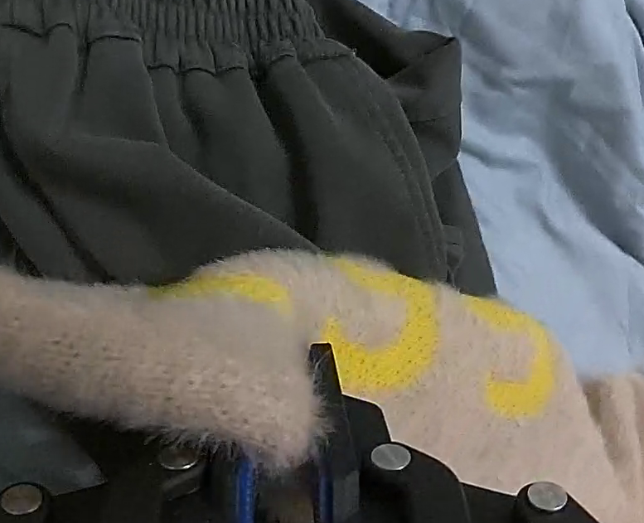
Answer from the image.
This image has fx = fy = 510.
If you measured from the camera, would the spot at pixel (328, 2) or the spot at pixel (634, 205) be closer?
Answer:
the spot at pixel (328, 2)
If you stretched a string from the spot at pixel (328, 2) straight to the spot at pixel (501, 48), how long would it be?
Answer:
roughly 10.5 centimeters
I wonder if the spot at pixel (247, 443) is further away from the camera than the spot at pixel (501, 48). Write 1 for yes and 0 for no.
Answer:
0
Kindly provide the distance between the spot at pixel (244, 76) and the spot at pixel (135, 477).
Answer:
roughly 13.6 centimeters
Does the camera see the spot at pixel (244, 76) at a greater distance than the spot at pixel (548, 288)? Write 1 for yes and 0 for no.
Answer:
0
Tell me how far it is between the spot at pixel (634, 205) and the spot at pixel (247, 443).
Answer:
roughly 34.1 centimeters
